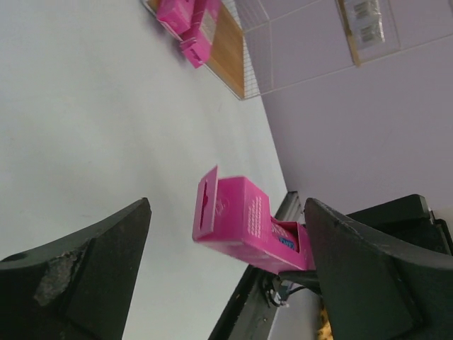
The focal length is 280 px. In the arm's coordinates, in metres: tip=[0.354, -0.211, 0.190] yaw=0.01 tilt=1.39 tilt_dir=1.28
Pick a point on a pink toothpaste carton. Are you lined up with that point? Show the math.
Pink toothpaste carton: at (173, 13)
Where the gripper would land if lowered vertically: (222, 205)
Gap right in the image ~ 0.081 m (as if seen from straight overhead; perspective puts the point's pixel left of the landing spot)
Gap up in the image ~ 0.302 m
Image right, in the arm's axes = (cos(yaw), sin(yaw)) = (cos(0.01), sin(0.01)) = (1.000, 0.010)
Image up, in the arm's axes = (-sin(yaw), cos(yaw)) = (-0.010, 1.000)
Move = gap right * image right + gap up * image up = 0.081 * (1.000, 0.010) + 0.302 * (-0.010, 1.000) = (0.078, 0.303) m
Target = tip + move = (0.354, -0.211) + (0.078, 0.303) = (0.432, 0.092) m
Distance to move = sqrt(0.078**2 + 0.303**2) = 0.313 m
Lined up (within 0.02 m)? 0.313 >= 0.02, so no
